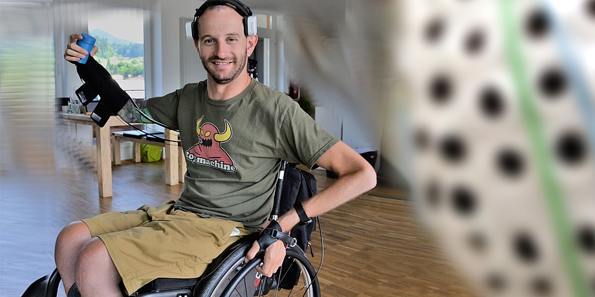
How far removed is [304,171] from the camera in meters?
1.17

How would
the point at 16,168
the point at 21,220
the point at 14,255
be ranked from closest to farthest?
the point at 16,168, the point at 21,220, the point at 14,255

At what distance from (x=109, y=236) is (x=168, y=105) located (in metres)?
0.40

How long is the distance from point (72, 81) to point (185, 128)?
0.27m

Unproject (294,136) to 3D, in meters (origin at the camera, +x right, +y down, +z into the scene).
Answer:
(-0.01, -0.02, 1.06)

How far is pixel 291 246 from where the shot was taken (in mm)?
1084

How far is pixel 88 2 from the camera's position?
427 mm

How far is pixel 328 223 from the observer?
2.64m

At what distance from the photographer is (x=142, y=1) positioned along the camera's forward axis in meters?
0.40

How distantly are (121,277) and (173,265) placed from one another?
101mm

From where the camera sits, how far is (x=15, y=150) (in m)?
0.46

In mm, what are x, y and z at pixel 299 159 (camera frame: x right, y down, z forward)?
(5, 24, 1092)

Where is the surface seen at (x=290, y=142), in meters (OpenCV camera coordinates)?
(-0.02, -0.01, 1.09)

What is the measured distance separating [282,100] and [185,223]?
0.33 meters

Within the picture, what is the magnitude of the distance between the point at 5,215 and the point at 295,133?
0.54m

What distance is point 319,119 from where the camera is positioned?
8.3 inches

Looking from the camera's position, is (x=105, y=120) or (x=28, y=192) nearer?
(x=28, y=192)

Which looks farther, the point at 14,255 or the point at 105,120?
the point at 14,255

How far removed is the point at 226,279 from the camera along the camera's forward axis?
111 cm

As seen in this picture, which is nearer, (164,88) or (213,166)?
(213,166)

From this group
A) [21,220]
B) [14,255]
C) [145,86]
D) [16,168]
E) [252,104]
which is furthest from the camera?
[14,255]

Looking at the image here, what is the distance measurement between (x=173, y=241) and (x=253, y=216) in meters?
0.19

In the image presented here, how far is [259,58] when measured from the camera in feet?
1.07
